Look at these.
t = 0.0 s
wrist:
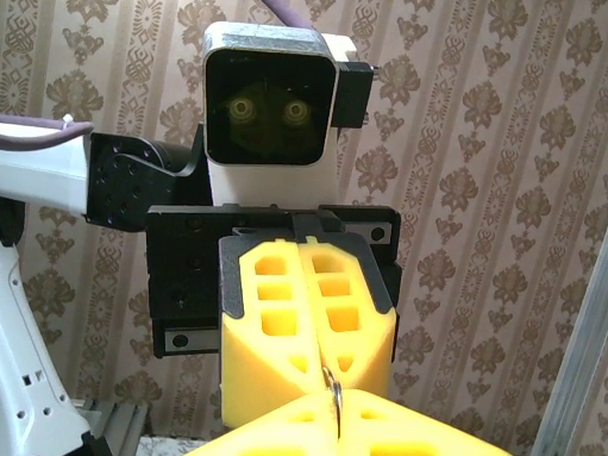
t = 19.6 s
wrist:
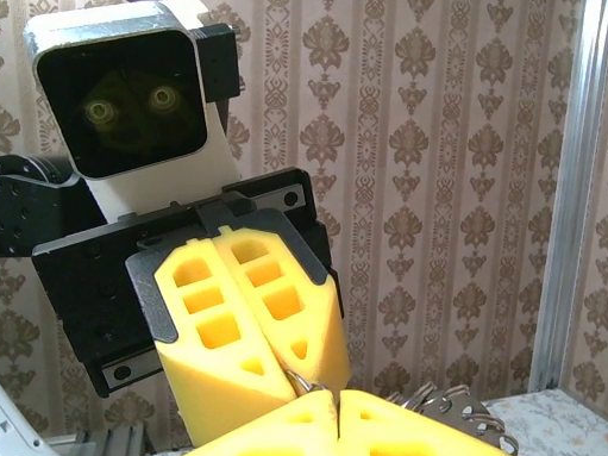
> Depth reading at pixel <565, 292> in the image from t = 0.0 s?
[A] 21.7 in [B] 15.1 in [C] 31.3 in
[C]
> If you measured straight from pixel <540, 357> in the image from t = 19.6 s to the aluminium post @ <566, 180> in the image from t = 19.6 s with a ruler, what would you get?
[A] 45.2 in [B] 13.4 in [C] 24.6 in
[B]
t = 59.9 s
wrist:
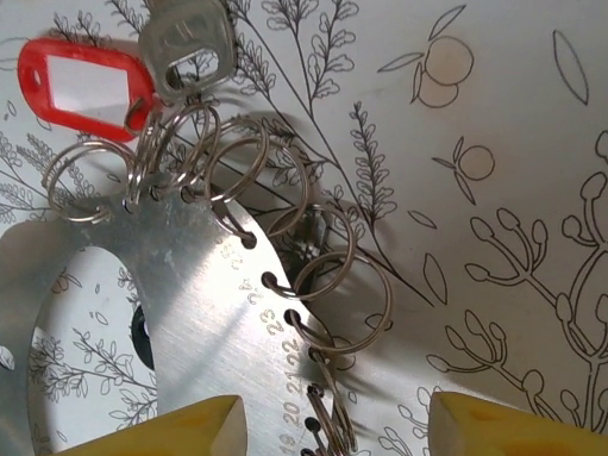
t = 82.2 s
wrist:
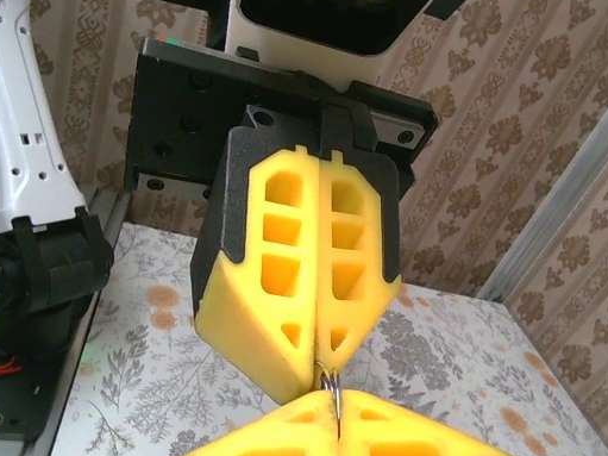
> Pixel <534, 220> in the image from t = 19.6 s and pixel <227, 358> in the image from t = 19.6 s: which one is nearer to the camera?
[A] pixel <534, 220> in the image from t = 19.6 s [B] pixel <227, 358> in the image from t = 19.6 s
[B]
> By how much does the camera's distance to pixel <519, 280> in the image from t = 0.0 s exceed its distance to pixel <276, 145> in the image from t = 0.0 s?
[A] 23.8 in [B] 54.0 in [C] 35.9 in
[A]
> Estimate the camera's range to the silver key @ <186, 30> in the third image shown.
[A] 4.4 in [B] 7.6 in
[A]
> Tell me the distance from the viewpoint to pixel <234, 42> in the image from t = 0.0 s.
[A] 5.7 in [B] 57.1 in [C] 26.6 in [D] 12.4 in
[A]
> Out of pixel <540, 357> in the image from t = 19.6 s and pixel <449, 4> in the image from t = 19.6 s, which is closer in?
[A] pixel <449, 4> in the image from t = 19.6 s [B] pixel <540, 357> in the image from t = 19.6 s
[A]
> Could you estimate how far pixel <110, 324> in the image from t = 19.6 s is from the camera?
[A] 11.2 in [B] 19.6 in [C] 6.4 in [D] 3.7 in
[C]
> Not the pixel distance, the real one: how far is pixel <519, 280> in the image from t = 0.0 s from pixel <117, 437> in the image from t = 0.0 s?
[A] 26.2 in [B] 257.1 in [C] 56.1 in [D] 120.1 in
[A]
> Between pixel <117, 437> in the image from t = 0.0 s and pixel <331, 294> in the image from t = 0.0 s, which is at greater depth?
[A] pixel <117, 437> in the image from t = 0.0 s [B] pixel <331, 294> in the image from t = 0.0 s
[A]
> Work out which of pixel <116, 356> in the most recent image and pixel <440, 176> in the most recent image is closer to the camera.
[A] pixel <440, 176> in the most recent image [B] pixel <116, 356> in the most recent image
[B]
